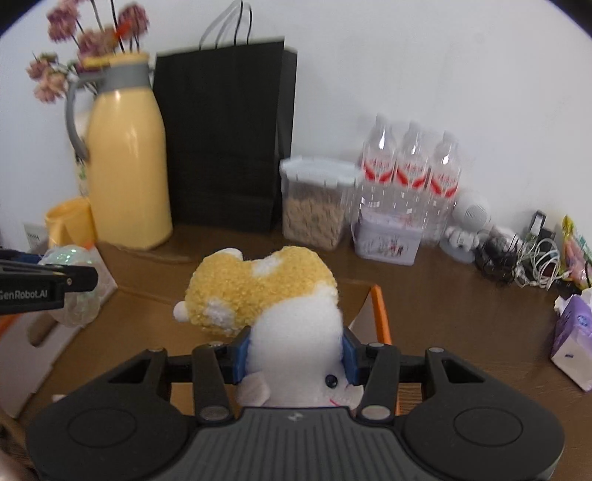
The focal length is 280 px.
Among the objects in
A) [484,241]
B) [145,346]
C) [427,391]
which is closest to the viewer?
[427,391]

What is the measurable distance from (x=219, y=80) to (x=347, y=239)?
34.9cm

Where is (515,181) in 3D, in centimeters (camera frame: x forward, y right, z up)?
(42.3, 46.3, 18.2)

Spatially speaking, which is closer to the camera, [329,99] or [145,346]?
[145,346]

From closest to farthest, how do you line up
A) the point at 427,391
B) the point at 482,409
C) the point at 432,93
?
the point at 482,409 → the point at 427,391 → the point at 432,93

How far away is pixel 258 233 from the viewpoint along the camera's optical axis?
471 mm

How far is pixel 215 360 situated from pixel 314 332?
0.167ft

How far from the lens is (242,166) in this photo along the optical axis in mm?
419

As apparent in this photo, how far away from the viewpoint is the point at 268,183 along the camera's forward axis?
42.6cm

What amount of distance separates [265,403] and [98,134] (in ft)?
1.29

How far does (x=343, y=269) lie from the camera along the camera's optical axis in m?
0.41

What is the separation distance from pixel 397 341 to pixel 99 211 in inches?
17.74

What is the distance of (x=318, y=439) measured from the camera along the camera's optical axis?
0.05m

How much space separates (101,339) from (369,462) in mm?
302

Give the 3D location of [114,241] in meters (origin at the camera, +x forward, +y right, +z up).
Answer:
(0.361, -0.285, 0.041)

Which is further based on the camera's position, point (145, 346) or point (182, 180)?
point (182, 180)

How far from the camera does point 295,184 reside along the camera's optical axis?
0.40 m

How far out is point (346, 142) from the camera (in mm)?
474

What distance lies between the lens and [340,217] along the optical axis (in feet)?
1.35

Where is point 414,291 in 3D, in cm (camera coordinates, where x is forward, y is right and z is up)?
(37.3, 17.1, -3.4)

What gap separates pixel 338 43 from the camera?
1.216 ft

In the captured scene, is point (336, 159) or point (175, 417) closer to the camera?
point (175, 417)

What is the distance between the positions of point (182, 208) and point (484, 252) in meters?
0.60
